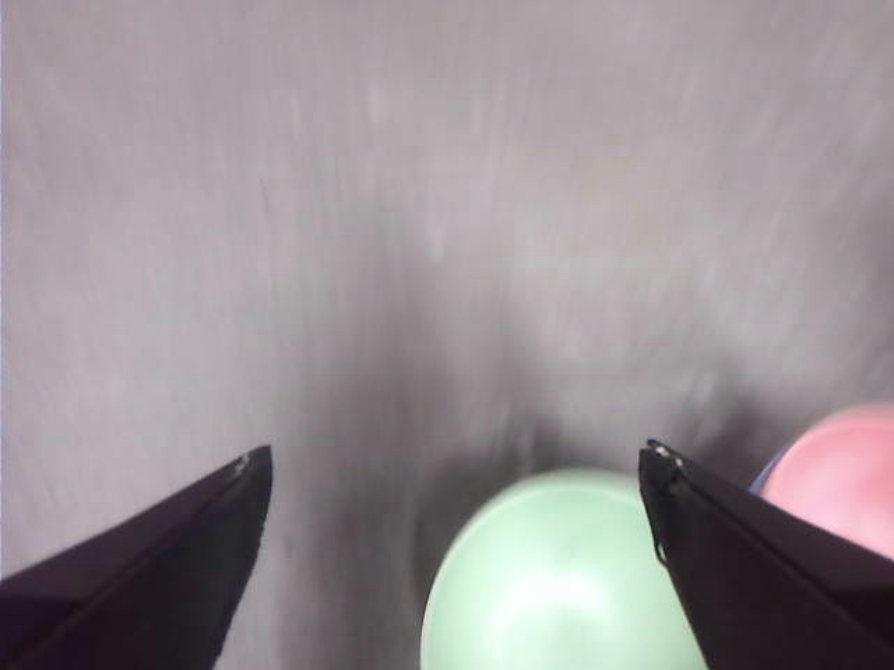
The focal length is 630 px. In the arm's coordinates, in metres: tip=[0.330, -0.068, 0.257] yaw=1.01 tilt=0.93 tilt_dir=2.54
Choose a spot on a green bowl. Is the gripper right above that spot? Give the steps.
Green bowl: pixel (551, 582)
Going straight down, the gripper lands at: (439, 616)
Gap right in the picture ≈ 0.061 m
Gap up in the picture ≈ 0.024 m
Picture right, in the arm's axes = (cos(yaw), sin(yaw)) = (cos(1.01), sin(1.01)) = (0.532, 0.847)
Picture up, in the arm's axes = (-sin(yaw), cos(yaw)) = (-0.847, 0.532)
Move = gap right * picture right + gap up * picture up = 0.061 * (0.532, 0.847) + 0.024 * (-0.847, 0.532) = (0.012, 0.064) m
New position = tip + move = (0.330, -0.068) + (0.012, 0.064) = (0.342, -0.004) m
Distance to move = sqrt(0.012^2 + 0.064^2) = 0.065 m
Lined up (within 0.02 m)? 0.065 >= 0.02, so no
